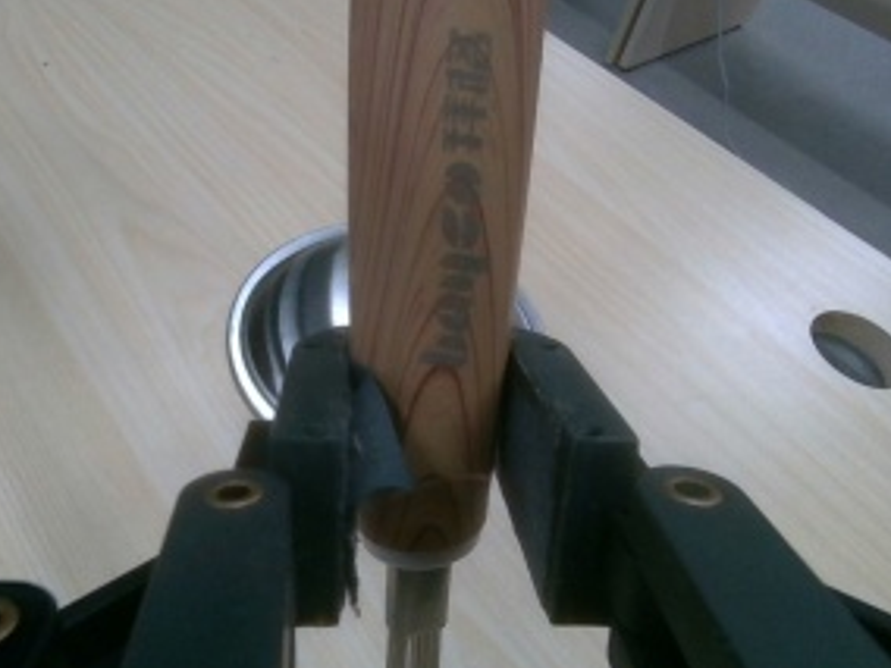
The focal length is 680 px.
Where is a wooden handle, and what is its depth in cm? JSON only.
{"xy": [443, 17], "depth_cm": 7.6}
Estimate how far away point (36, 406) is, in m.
0.275
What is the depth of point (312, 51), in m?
0.456
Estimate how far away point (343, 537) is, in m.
0.076
